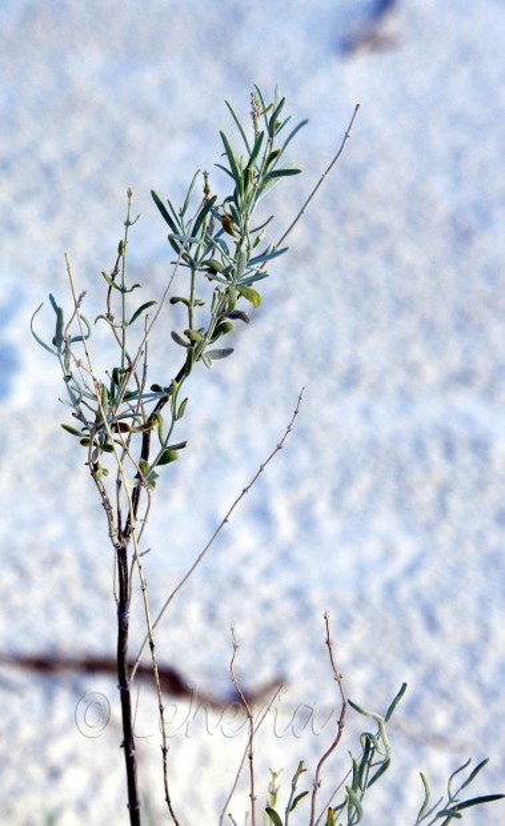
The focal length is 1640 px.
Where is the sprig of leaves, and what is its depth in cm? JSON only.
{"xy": [204, 331], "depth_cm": 68.0}
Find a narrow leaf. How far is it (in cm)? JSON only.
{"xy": [231, 160], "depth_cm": 64.7}
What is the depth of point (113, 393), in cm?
67.7
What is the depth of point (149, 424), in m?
0.66
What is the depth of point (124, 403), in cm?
67.4
